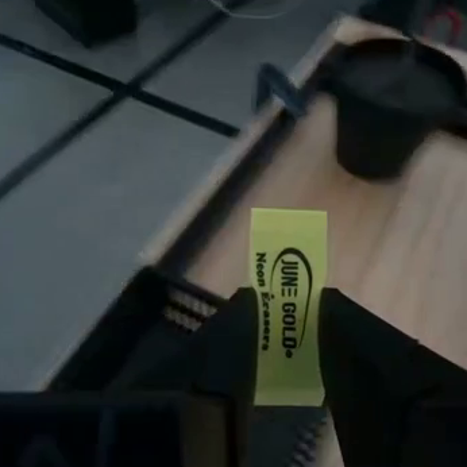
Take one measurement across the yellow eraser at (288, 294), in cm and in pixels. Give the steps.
Real span ≈ 5.0 cm
Edge pixels: (288, 211), (288, 404)
Apparent span = 404 − 211 = 193 px
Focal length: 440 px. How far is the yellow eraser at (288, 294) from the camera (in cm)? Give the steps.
Distance from the camera = focal length × real span ÷ apparent span = 440 × 5.0 ÷ 193 = 11.4 cm
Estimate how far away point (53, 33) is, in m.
2.08
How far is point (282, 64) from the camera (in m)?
2.06
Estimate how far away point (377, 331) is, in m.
0.08
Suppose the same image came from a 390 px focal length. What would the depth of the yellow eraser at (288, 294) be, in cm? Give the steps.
Distance from the camera = focal length × real span ÷ apparent span = 390 × 5.0 ÷ 193 = 10.1 cm
